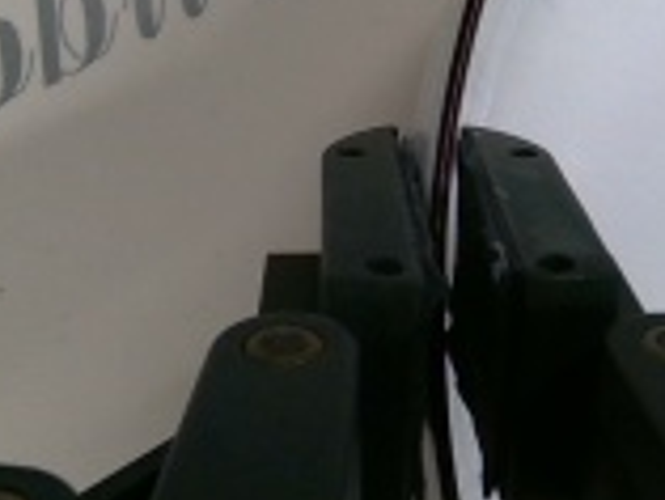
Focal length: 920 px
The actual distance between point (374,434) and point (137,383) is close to 6 centimeters.
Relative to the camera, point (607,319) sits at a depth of 8 centimeters.
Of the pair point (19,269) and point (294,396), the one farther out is point (19,269).
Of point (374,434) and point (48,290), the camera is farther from point (48,290).
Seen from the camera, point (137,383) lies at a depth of 14 centimeters.
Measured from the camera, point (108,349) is 14 centimeters away.
